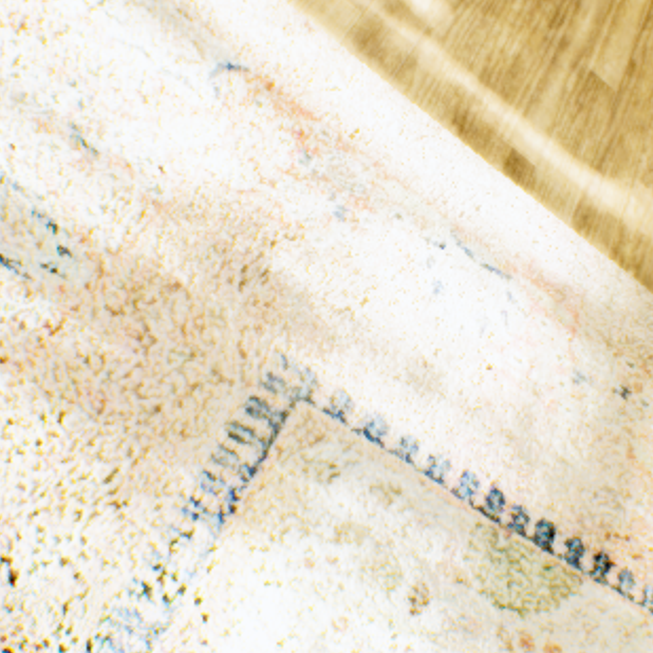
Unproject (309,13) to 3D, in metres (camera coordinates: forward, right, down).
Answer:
(1.56, -0.04, -0.76)

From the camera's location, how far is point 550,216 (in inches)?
66.2

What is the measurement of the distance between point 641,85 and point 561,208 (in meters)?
0.65

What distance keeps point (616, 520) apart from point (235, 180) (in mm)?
1141

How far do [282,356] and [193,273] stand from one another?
0.23 metres

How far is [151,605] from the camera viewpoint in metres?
1.22

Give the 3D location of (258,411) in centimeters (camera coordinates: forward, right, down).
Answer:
(133, -11, 14)

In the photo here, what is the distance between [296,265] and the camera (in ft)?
4.56

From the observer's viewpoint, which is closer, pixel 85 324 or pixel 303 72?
pixel 85 324

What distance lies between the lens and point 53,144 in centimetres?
127

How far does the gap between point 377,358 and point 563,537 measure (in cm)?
58

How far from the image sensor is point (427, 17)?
1.69m

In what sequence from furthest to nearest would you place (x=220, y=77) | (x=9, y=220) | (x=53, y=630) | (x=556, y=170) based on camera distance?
(x=556, y=170)
(x=220, y=77)
(x=9, y=220)
(x=53, y=630)

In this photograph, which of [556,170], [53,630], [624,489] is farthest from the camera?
[556,170]

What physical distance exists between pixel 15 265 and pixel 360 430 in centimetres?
67

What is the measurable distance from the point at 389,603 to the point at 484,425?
39 cm

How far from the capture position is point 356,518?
1.36m

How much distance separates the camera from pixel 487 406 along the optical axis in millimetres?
1494

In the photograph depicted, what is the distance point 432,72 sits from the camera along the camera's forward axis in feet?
5.46

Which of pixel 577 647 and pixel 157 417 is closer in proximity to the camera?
pixel 157 417

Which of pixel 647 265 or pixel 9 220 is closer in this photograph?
pixel 9 220

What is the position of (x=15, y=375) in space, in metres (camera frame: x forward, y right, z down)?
(1.20, -0.47, 0.06)

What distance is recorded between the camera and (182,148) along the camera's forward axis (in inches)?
53.5
